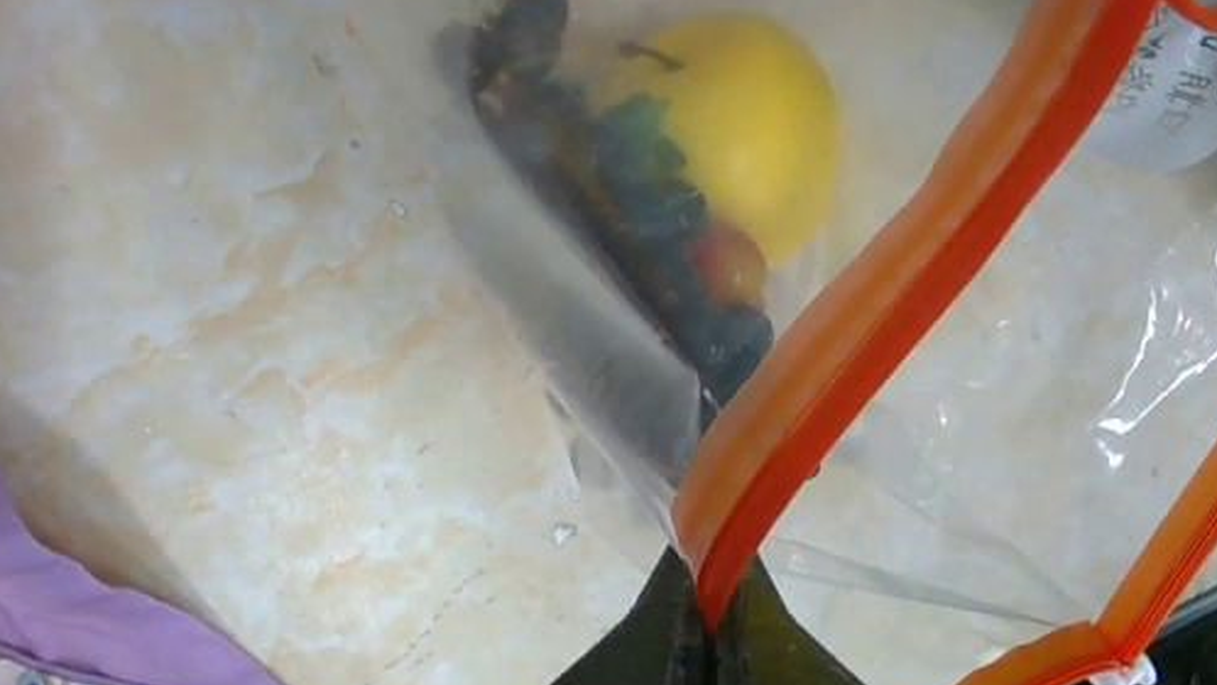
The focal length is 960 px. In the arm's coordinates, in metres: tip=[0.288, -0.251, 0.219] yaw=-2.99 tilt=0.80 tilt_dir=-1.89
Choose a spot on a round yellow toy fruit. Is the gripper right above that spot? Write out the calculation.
Round yellow toy fruit: at (743, 94)
Spot straight below the gripper: (473, 399)
Offset right in the image ~ 0.092 m
Offset up in the image ~ 0.103 m
Image right, in the arm's axes = (cos(yaw), sin(yaw)) = (cos(-2.99), sin(-2.99)) = (-0.989, -0.151)
Image up, in the arm's axes = (-sin(yaw), cos(yaw)) = (0.151, -0.989)
Move = offset right * image right + offset up * image up = 0.092 * (-0.989, -0.151) + 0.103 * (0.151, -0.989) = (-0.075, -0.116) m
New position = tip + move = (0.288, -0.251) + (-0.075, -0.116) = (0.213, -0.367) m
Length of the move = sqrt((-0.075)**2 + (-0.116)**2) = 0.138 m
Lined up (within 0.02 m)? 0.138 >= 0.02, so no
